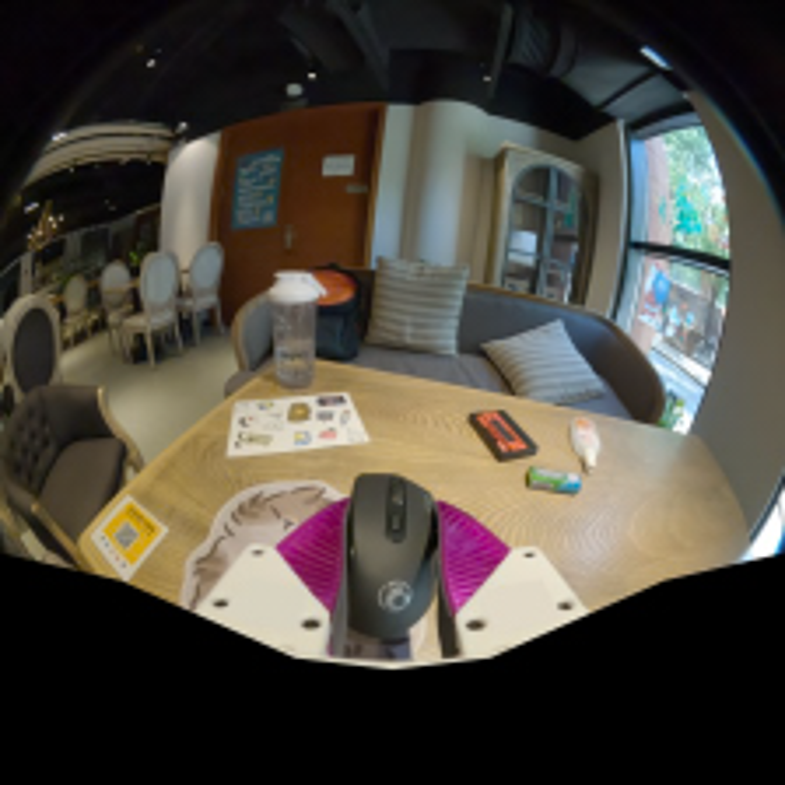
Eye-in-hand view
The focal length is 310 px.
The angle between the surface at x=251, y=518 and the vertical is 90 degrees.
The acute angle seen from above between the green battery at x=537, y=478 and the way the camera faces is 75 degrees.
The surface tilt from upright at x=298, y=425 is 89 degrees.
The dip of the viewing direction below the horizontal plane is 29 degrees.
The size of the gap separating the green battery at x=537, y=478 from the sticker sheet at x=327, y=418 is 25.2 centimeters.
